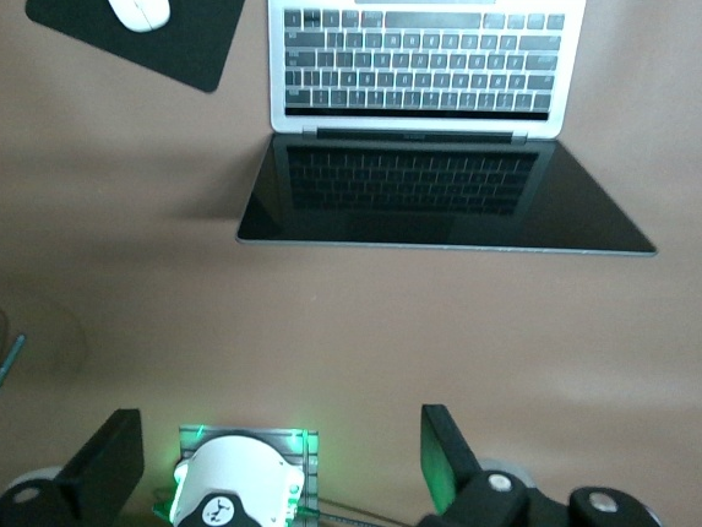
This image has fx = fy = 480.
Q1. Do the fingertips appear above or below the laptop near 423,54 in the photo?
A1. below

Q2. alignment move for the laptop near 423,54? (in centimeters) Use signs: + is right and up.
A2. (+11.9, +21.7)

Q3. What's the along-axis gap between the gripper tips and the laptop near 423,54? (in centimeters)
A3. 32.6

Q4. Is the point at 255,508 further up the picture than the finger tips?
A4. no

